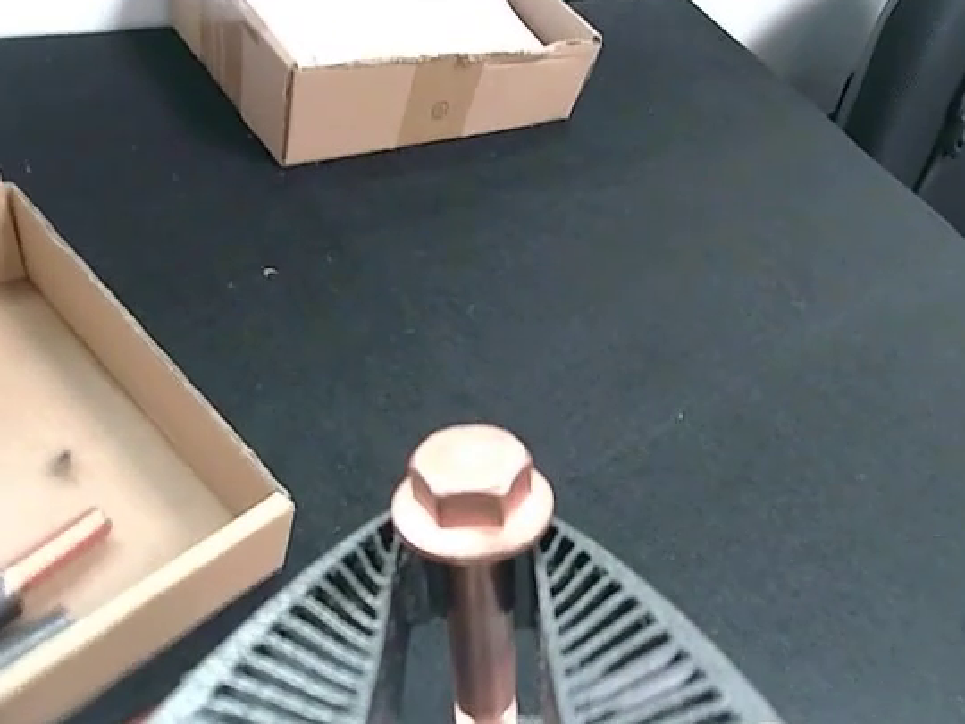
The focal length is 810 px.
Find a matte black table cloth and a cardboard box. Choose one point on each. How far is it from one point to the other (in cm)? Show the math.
Matte black table cloth: pixel (778, 388), depth ≈ 36.7 cm
Cardboard box: pixel (356, 108), depth ≈ 36.8 cm
Offset in the image plane ≈ 23.0 cm
Depth offset = 36.8 - 36.7 = 0.1 cm
Distance = sqrt(offset in the image plane^2 + depth offset^2) = sqrt(23.0^2 + 0.1^2) = 23.0 cm
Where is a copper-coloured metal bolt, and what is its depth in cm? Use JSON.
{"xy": [472, 506], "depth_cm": 10.9}
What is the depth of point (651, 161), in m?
0.47
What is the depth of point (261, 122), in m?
0.38
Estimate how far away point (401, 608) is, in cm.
11.0
